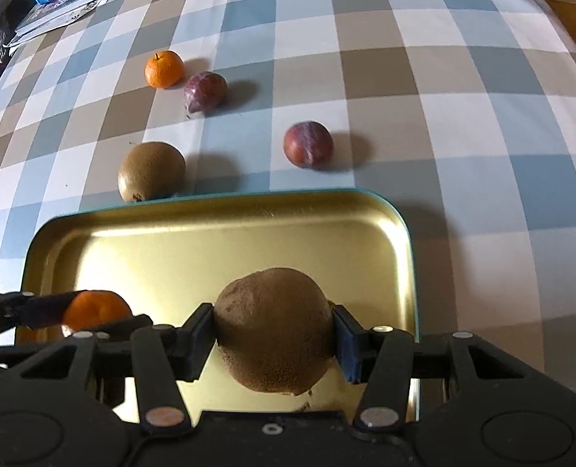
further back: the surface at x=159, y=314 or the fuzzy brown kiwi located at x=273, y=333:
The surface at x=159, y=314.
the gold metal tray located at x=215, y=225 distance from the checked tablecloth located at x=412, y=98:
0.19 m.
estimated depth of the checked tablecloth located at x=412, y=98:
0.28 m.
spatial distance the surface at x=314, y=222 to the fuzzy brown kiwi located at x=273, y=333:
0.14 m.
